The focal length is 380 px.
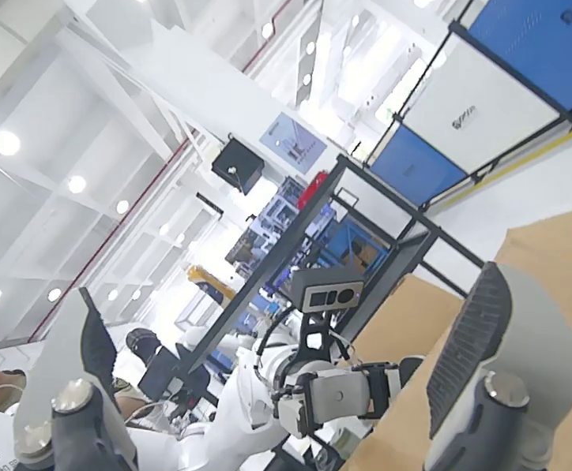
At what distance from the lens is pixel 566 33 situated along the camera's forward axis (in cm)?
226.6

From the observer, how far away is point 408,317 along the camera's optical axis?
59.4 centimetres

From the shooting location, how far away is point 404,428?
318 millimetres

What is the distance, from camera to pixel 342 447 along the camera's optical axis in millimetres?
1100

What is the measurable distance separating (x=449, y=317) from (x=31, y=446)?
22.62 inches

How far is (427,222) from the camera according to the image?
111.5 cm

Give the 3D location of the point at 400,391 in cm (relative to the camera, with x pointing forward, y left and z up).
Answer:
(32.9, -10.0, -13.9)

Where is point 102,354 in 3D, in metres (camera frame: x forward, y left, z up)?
(0.097, 0.046, -0.030)

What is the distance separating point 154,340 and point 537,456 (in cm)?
203.8

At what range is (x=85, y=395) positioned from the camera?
7.6 cm

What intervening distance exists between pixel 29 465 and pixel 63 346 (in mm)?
26

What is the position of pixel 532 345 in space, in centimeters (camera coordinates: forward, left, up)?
(7.7, -5.1, -2.3)

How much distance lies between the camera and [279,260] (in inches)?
44.33

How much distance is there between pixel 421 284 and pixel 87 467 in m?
0.598

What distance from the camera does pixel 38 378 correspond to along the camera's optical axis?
86 mm

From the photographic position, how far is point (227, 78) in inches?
167.43
